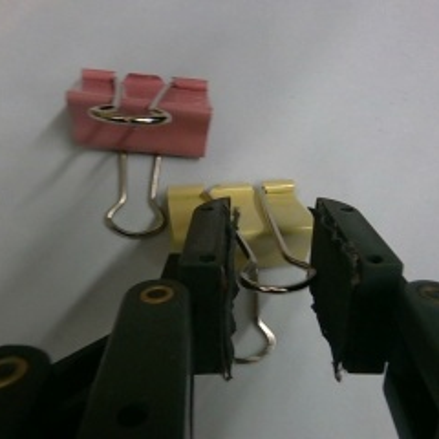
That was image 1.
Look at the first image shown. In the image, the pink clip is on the left.
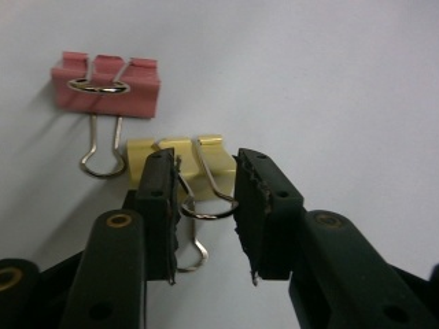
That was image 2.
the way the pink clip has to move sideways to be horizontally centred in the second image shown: right.
